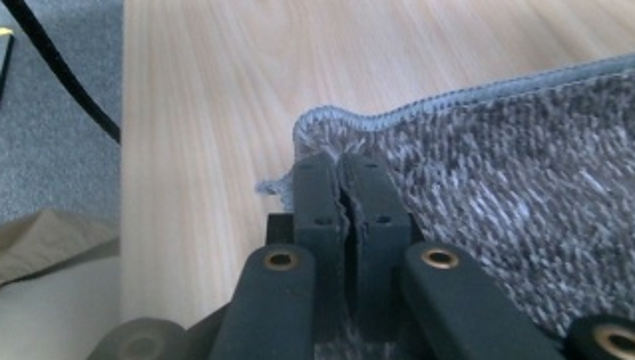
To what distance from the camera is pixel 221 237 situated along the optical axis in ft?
0.504

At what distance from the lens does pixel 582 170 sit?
150 millimetres

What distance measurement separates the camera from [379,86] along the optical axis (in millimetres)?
185

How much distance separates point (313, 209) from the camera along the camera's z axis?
0.279 ft

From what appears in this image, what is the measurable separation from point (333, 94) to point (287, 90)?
0.020m

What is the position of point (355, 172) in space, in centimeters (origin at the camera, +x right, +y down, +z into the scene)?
(0.8, -0.2, 9.9)

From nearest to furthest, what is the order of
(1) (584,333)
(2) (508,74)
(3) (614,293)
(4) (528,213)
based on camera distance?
(1) (584,333) → (3) (614,293) → (4) (528,213) → (2) (508,74)

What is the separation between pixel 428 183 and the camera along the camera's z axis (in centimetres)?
15.4

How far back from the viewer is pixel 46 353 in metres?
0.189

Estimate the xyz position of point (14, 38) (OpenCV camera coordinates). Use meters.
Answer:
(-0.918, -0.428, 1.243)

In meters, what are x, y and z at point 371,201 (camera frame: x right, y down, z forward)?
(0.011, 0.004, 0.087)

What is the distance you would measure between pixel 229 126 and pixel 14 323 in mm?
143

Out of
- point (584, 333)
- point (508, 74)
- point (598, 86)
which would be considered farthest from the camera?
point (508, 74)

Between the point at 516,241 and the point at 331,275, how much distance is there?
0.077 meters

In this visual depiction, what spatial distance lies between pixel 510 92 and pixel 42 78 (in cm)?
132.0

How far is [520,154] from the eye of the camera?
0.515ft

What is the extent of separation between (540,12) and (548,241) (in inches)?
4.89

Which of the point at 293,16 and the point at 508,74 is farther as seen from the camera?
the point at 293,16

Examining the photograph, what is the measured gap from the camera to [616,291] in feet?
0.392

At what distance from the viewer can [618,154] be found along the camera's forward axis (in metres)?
0.153

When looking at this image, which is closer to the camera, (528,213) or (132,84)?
(528,213)

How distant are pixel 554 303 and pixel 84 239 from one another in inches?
11.34

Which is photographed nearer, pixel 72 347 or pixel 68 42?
pixel 72 347
